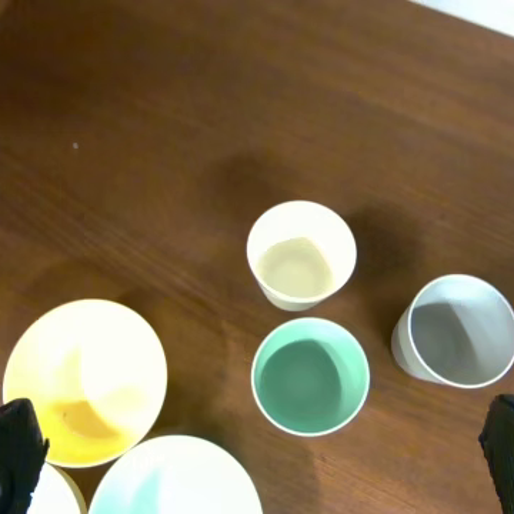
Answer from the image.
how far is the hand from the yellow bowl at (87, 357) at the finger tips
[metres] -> Approx. 0.333 m.
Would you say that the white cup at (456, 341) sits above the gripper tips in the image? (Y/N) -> Y.
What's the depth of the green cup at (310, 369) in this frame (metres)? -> Approx. 0.387 m.
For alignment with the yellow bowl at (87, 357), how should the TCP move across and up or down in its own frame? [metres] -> 0.151 m left, 0.173 m down.
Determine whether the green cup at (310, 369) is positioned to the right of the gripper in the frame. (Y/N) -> Y.
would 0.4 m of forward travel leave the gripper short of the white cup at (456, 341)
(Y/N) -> N.
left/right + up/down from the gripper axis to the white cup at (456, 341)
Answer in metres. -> 0.158 m right, 0.162 m down.
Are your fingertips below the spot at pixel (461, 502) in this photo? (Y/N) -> N.
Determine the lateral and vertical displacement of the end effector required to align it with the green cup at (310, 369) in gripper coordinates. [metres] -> 0.036 m right, 0.181 m down.
